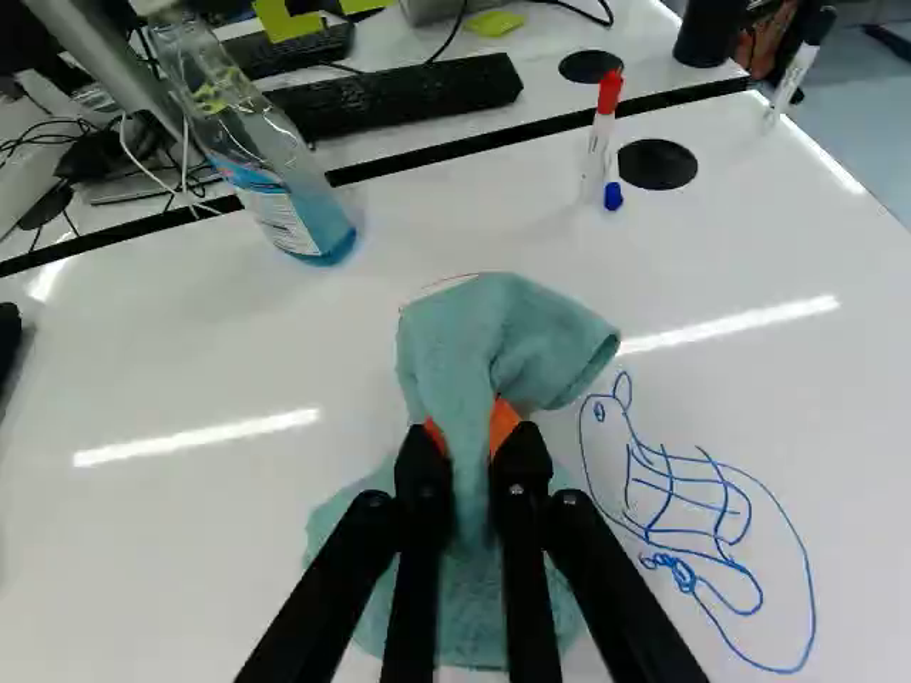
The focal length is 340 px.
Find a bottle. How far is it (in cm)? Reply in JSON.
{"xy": [258, 150], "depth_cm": 27.0}
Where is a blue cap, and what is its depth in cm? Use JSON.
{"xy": [612, 191], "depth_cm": 35.6}
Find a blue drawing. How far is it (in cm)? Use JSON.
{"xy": [698, 508], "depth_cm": 23.5}
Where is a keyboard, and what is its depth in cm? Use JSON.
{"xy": [333, 107], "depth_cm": 44.6}
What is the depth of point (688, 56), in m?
0.456
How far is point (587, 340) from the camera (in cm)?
16.6
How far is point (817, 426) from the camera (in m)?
0.249
